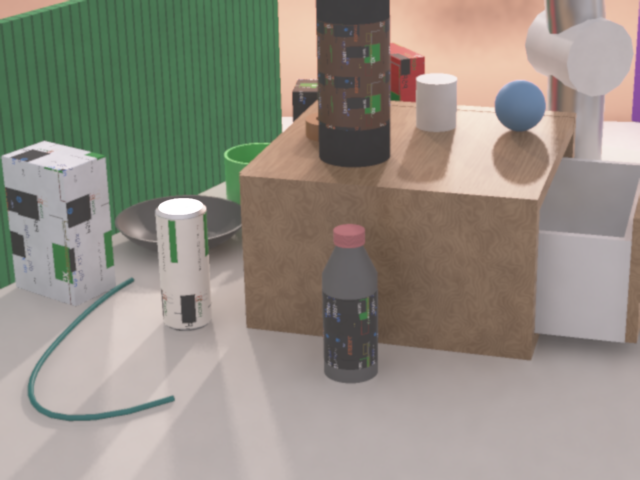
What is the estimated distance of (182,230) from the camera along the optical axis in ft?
4.649

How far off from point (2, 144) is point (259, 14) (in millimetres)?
588

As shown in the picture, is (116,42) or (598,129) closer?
(598,129)

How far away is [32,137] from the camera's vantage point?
185.7 centimetres

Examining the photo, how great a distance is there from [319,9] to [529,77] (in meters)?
3.421

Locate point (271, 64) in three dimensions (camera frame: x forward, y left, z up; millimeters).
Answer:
(2297, 81, 294)

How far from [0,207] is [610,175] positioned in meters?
0.806

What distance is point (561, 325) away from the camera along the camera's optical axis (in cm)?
139.1

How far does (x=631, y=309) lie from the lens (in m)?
1.360

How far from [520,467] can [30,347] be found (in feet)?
1.779

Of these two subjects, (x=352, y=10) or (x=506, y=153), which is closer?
(x=352, y=10)

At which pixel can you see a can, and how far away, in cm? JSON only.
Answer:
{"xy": [184, 264], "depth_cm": 143.1}

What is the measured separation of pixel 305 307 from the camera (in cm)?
143.8

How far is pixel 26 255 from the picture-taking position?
5.090 feet

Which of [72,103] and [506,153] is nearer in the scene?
[506,153]

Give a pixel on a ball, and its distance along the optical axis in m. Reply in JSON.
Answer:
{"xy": [520, 105], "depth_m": 1.488}

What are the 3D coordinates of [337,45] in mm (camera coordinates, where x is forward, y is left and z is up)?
(1376, -18, 195)

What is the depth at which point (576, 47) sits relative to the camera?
1.690 m

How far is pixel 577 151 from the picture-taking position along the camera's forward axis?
176.7cm
